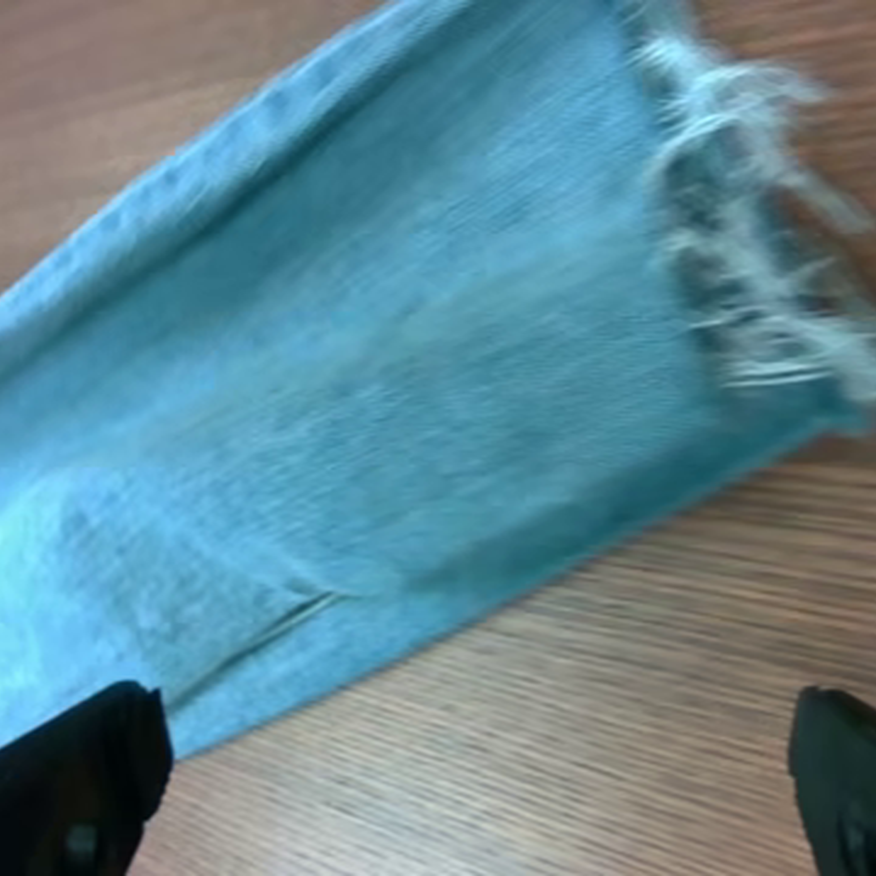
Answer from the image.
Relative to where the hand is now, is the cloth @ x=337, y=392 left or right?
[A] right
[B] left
[B]

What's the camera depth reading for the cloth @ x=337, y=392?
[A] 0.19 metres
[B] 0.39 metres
[A]

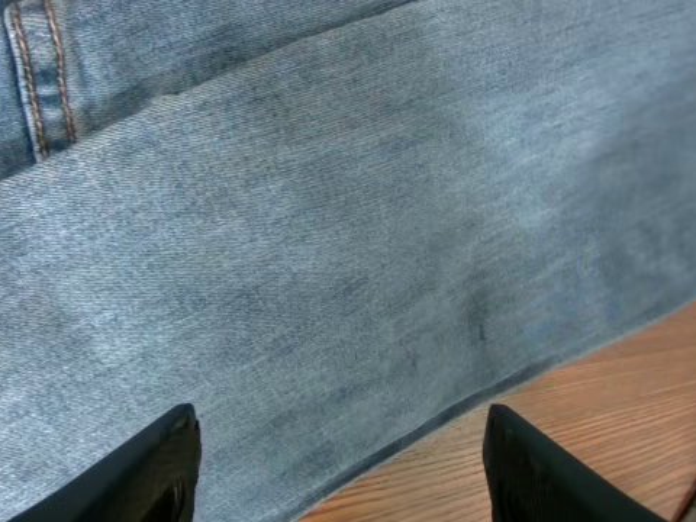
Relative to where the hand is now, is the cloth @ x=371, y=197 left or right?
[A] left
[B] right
[B]

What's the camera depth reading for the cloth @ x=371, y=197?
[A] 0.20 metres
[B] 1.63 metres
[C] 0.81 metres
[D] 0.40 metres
[A]

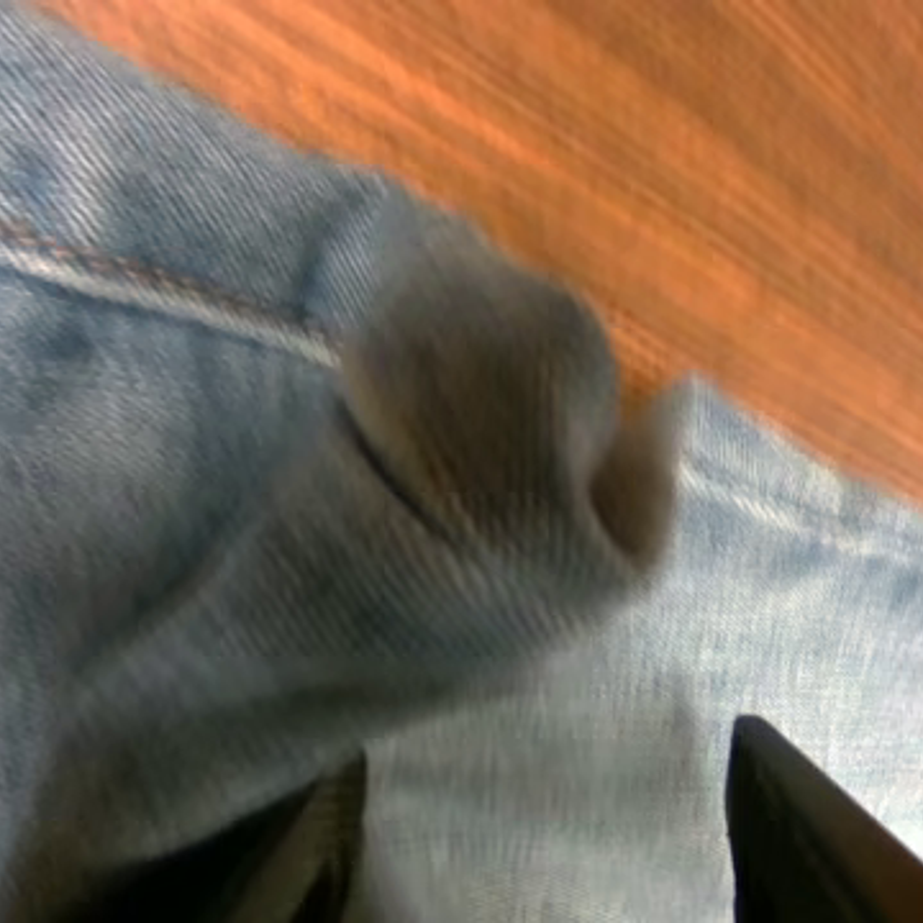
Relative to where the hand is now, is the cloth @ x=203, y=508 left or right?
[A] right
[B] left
[B]

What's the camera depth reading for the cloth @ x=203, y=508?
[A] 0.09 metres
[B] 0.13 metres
[A]

